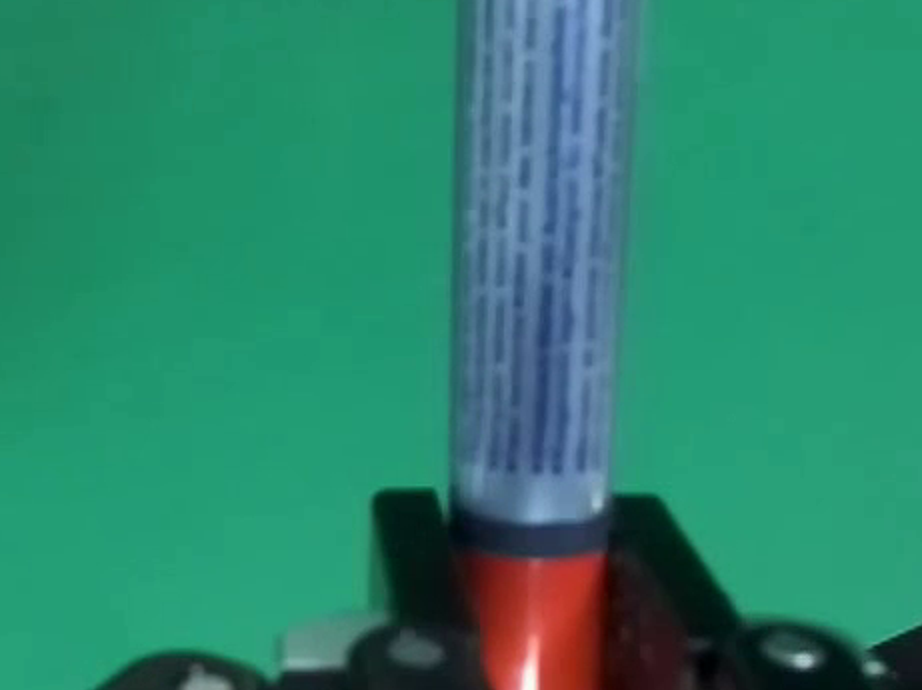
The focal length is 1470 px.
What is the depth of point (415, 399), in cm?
46.4
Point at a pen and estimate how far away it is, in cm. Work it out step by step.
Location: (549, 161)
Edges: (456, 255), (620, 261)
Span in pixels = √((620 − 456)² + (261 − 255)²) = 164 px
True span ≈ 1.7 cm
Distance from the camera = focal length × true span ÷ span in pixels = 1470 × 1.7 ÷ 164 = 15.2 cm
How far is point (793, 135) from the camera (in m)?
0.400
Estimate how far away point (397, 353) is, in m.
0.447
